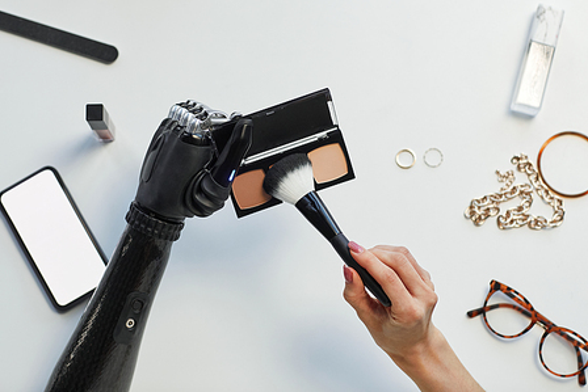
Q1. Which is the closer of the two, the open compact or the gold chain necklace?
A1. the open compact

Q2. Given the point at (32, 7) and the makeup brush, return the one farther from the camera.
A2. the point at (32, 7)

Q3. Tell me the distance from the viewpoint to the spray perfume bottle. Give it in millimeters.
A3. 757 millimeters

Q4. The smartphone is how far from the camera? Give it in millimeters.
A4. 702 millimeters

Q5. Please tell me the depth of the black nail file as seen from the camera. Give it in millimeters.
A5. 720 millimeters

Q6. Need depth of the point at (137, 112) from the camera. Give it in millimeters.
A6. 724 millimeters

